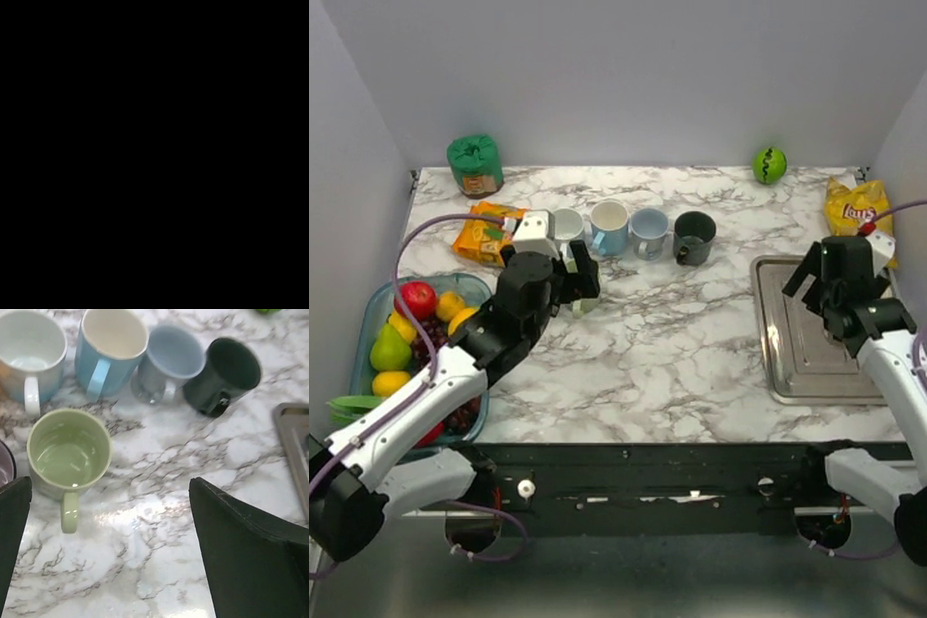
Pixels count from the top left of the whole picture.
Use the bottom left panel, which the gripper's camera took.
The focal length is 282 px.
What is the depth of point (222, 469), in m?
0.436
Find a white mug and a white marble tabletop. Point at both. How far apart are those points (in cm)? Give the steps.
White mug: pixel (27, 349), depth: about 38.6 cm
White marble tabletop: pixel (163, 482), depth: about 40.0 cm
Difference across the image: about 26.4 cm
Depth difference = 40.0 - 38.6 = 1.4 cm
Total distance = sqrt(difference across the image^2 + depth difference^2) = sqrt(26.4^2 + 1.4^2) = 26.4 cm
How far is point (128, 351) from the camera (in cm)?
35.0
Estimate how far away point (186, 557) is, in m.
0.372
